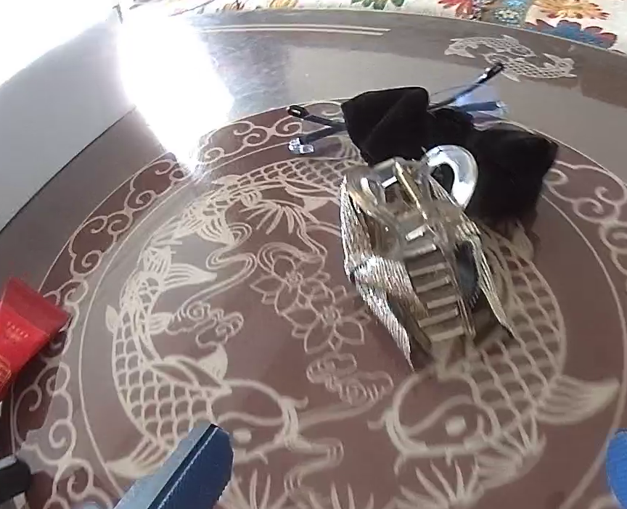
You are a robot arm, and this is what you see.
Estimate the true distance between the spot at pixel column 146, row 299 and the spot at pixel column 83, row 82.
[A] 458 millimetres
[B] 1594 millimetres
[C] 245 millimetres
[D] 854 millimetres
C

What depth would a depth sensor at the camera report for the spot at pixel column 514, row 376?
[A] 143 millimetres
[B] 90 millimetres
A

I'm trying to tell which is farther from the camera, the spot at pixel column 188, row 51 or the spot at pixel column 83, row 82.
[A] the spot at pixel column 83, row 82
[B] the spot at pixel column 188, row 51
B

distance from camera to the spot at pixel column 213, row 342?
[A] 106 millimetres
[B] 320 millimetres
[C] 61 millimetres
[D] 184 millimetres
D

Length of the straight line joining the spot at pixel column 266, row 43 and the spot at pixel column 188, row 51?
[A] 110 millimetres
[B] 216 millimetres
A

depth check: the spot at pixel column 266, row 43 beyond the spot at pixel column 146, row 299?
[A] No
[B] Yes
B

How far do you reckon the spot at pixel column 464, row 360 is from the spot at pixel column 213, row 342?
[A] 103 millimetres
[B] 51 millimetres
A

